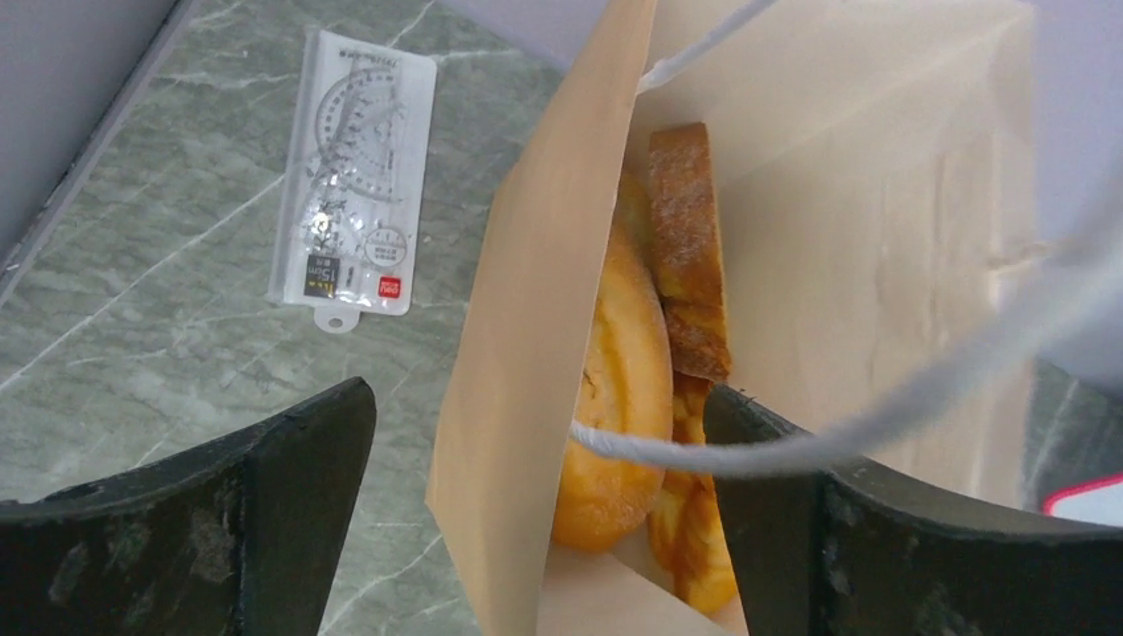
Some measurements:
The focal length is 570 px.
What's the minimum gripper opening that fits around the protractor? Roughly is fine.
Answer: 82 mm.
what is distance of the protractor to the camera
Roughly is fine.
Answer: 359 mm.
Camera-to-brown crusty slice range? Roughly is fine.
Answer: 212 mm.
What's the physical length of the protractor? Roughly is fine.
Answer: 189 mm.
